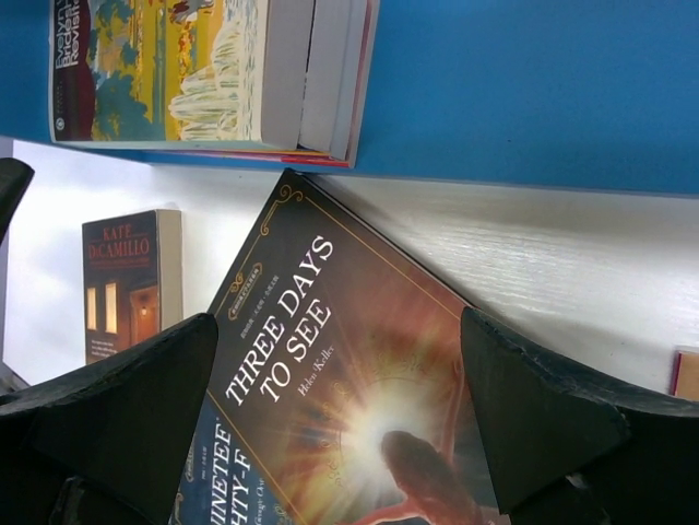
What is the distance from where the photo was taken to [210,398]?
0.259 m

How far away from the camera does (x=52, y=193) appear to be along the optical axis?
447mm

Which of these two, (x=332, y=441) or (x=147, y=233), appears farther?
(x=147, y=233)

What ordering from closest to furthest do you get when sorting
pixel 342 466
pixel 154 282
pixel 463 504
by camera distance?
pixel 463 504, pixel 342 466, pixel 154 282

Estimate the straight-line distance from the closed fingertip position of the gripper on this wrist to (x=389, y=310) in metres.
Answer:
0.054

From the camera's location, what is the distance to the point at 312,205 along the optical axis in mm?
230

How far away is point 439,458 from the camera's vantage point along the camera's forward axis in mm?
178

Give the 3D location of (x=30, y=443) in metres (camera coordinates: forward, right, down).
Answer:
(0.063, -0.048, 0.026)

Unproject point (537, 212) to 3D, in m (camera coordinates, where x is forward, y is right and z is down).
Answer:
(0.179, 0.078, -0.022)

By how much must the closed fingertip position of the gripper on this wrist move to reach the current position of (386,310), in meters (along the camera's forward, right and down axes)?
(0.050, 0.021, 0.001)

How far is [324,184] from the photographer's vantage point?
240 mm

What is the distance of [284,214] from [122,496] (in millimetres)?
169

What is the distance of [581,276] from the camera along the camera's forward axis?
17.0 cm

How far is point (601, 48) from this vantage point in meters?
0.156

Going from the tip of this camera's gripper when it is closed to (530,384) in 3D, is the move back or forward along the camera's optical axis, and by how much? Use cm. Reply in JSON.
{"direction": "back", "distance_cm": 5.9}

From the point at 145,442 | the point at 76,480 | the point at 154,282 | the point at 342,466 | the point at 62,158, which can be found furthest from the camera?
the point at 62,158

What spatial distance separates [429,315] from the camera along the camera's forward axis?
18.7 centimetres

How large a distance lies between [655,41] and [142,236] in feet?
1.046

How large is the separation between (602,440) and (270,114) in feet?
0.498

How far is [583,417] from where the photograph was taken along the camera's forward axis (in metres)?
0.070

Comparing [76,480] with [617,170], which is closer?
[76,480]

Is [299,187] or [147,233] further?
[147,233]

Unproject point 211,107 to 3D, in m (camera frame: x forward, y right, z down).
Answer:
(0.182, -0.059, -0.067)

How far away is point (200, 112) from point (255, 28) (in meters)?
0.043

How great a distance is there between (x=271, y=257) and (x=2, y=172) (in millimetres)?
155

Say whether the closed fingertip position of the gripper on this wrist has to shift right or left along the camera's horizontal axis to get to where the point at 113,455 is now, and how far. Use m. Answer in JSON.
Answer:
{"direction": "left", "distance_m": 0.042}

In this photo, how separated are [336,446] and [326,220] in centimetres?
11.2
